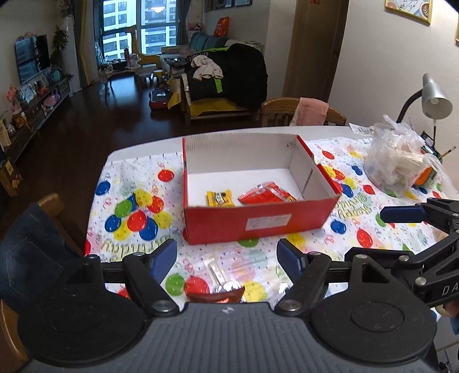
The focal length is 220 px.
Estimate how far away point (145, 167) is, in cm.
54.3
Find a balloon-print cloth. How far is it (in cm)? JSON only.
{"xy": [137, 203], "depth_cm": 44.8}
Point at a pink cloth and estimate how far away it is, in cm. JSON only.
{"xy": [311, 110], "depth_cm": 93.9}
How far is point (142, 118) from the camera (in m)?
2.335
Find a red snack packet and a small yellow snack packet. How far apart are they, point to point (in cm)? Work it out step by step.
Red snack packet: at (266, 192), depth ≈ 46.4 cm
Small yellow snack packet: at (215, 198), depth ≈ 45.3 cm
Gap in the image plane ≈ 11.1 cm
Depth gap = 46.4 - 45.3 = 1.1 cm
Straight-line distance = √(gap in the image plane² + depth gap²) = √(11.1² + 1.1²) = 11.2 cm
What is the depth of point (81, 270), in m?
0.075
